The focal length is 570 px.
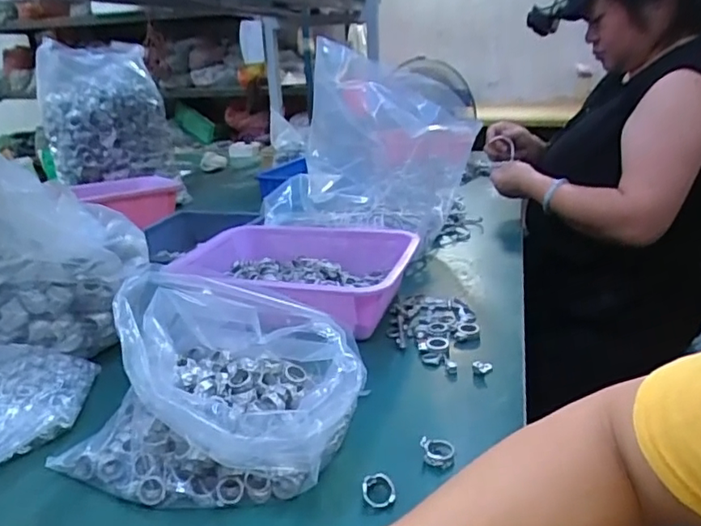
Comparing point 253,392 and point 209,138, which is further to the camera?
point 209,138

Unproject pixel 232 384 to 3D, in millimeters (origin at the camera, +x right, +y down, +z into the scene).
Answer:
(-101, 105, 487)

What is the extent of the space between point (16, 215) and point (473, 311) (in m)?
0.514

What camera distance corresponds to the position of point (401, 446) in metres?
0.499

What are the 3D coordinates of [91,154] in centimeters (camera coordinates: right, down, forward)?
(-56.6, -23.8, 123.7)

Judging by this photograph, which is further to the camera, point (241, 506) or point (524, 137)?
point (524, 137)

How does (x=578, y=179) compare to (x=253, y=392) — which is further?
(x=578, y=179)

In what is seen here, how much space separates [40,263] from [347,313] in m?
0.320

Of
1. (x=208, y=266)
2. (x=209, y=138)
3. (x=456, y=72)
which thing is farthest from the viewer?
(x=209, y=138)

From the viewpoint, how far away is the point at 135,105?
125.9 centimetres

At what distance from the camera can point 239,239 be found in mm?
828

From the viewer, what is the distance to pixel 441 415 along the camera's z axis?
534 mm

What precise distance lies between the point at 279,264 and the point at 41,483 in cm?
42.0

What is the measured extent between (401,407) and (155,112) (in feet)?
3.361

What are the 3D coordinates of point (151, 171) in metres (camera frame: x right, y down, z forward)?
(-0.451, -0.209, 1.285)

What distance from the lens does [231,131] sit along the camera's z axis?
285.0 cm

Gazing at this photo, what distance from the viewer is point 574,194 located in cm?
91.3

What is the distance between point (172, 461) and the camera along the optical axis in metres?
0.453

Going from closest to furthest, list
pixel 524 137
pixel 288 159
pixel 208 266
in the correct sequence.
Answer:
pixel 208 266, pixel 524 137, pixel 288 159

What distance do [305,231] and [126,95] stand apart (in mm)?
684

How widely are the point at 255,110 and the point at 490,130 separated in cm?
171.0

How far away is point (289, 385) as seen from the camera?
498 mm

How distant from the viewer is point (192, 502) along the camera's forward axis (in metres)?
0.439
